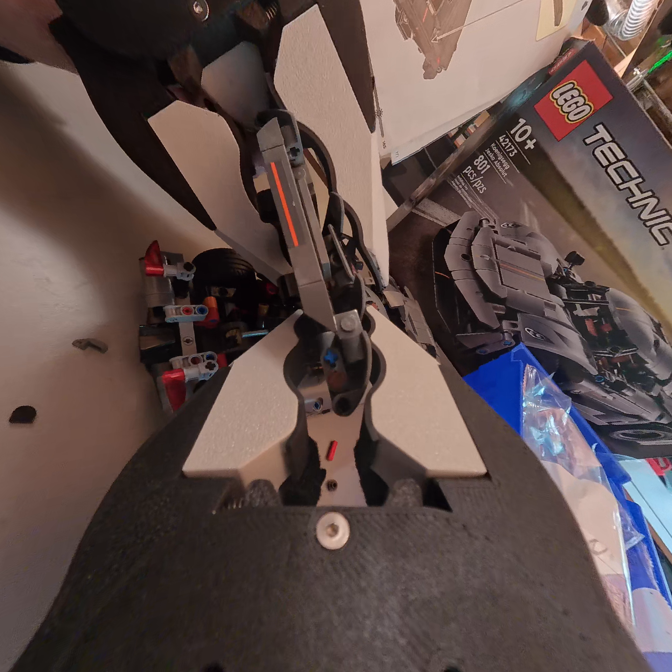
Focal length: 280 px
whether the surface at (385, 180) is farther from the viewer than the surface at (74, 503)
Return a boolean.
true
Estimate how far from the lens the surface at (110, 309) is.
17.7 centimeters
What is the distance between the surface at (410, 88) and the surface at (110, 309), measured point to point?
26.3 centimeters
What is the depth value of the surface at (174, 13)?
8.9 centimeters
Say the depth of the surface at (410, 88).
21.2 centimeters
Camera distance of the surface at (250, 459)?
6.4 centimeters
